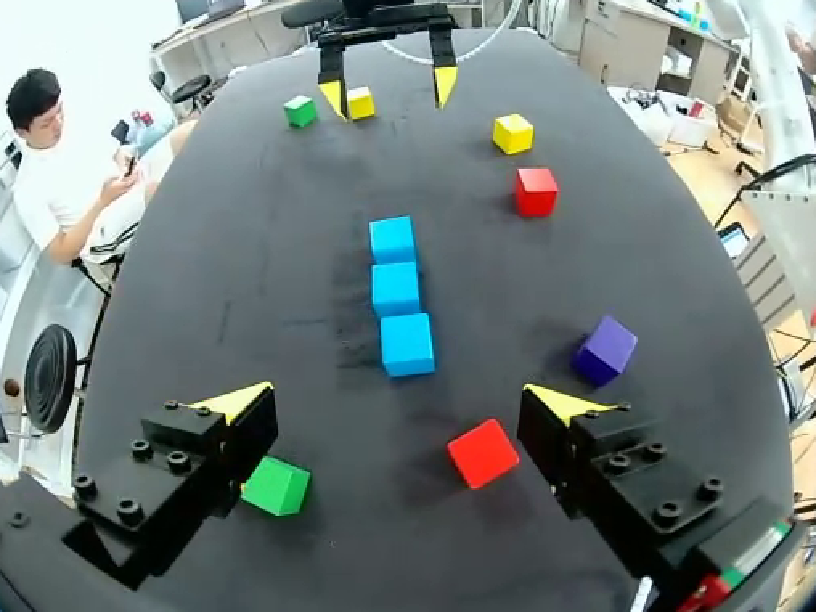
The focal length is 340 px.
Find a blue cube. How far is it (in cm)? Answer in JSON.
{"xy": [407, 347], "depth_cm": 19.6}
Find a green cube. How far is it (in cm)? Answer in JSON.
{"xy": [275, 487], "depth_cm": 15.3}
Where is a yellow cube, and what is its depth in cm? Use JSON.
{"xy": [514, 134], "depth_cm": 30.7}
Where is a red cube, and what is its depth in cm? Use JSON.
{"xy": [482, 452], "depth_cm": 15.5}
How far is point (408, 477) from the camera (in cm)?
17.6
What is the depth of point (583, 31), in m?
1.467
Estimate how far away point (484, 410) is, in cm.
19.5
